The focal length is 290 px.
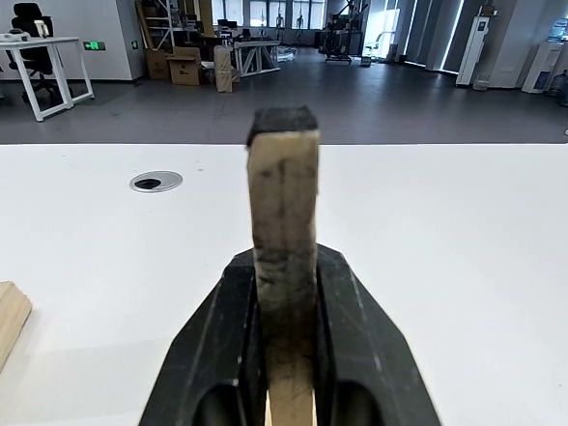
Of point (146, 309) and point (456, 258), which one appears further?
point (456, 258)

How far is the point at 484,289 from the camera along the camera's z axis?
0.218 m

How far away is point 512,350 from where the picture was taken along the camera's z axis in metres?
0.175

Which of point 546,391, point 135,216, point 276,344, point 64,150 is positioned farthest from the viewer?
point 64,150

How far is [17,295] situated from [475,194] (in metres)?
0.433

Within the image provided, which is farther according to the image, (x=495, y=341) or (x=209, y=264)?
(x=209, y=264)

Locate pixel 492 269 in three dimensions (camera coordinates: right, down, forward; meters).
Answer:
(0.173, 0.047, 0.237)

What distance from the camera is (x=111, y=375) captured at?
155 millimetres

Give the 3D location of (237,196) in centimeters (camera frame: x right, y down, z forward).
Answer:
(-5.2, -1.8, 33.2)

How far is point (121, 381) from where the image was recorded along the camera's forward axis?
15.3cm

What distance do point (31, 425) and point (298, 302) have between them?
164 mm

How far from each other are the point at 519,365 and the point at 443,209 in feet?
0.602

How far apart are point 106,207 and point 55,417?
20.9 cm

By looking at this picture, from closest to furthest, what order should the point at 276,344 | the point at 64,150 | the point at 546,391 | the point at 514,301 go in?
the point at 276,344
the point at 546,391
the point at 514,301
the point at 64,150

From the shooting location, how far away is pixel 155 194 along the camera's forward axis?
0.332 m

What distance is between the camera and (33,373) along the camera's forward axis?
154 mm

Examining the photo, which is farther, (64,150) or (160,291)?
(64,150)

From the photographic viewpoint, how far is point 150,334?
6.96 inches

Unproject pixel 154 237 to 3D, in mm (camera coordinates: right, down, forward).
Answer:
(-114, 22, 260)

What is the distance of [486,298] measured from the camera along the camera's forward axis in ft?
0.689

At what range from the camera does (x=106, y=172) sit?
0.375m

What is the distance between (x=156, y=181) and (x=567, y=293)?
0.411m

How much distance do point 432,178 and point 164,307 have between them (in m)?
0.352
